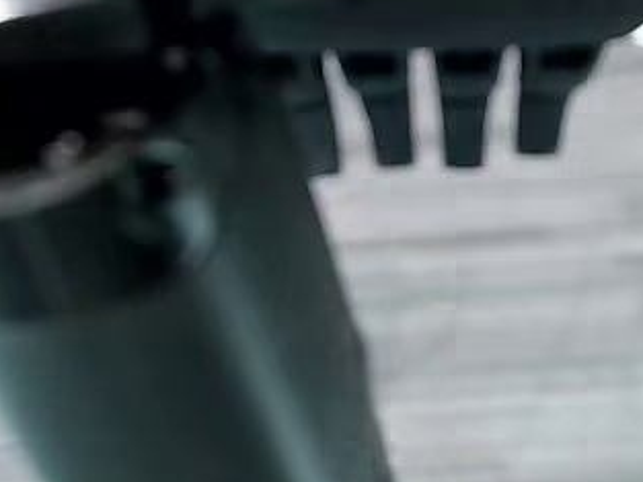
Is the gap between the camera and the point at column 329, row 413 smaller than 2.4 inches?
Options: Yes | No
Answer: No
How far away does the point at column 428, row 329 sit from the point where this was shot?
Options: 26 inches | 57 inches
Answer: 26 inches
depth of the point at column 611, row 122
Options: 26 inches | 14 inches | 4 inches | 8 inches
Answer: 26 inches
